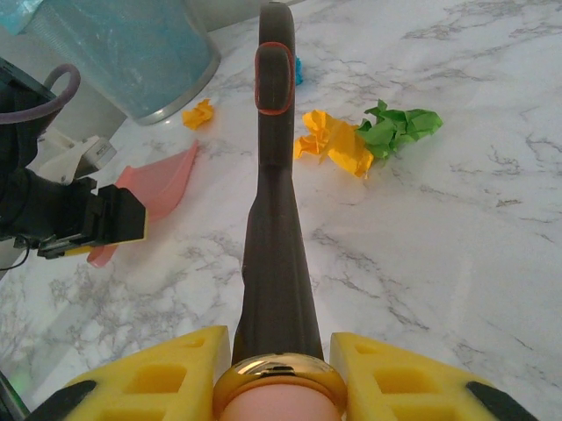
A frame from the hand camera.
pixel [336, 54]–pixel [130, 224] distance (metres):
0.334
lens-to-pixel [271, 324] distance (metres):
0.083
viewer distance to pixel [136, 191] (metres):
0.505
